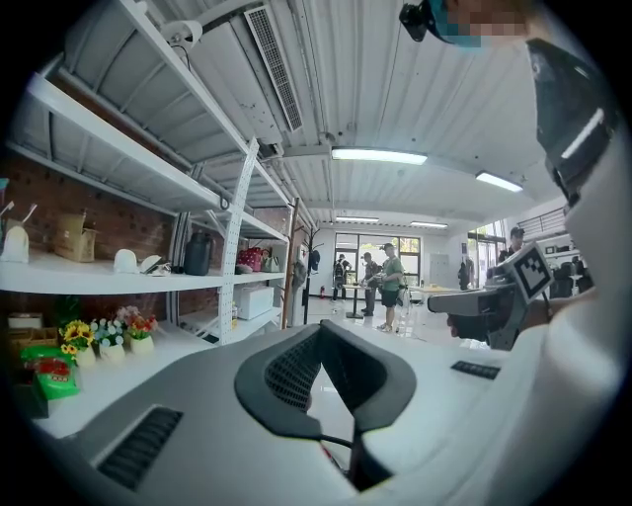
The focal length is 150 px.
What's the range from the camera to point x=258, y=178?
The depth is 116.6 cm.
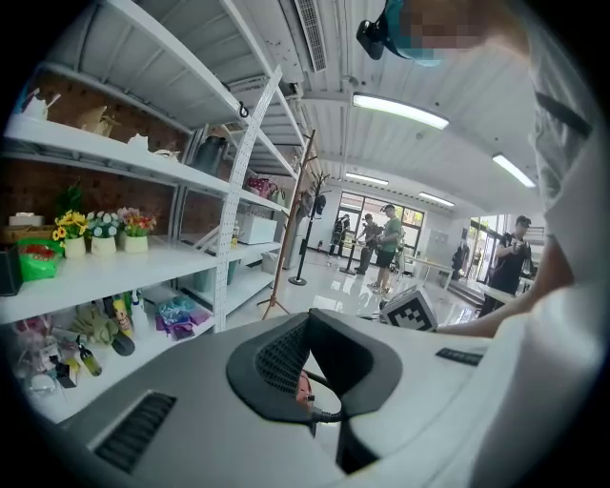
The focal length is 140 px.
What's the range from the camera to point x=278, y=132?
The depth is 133.0 cm.
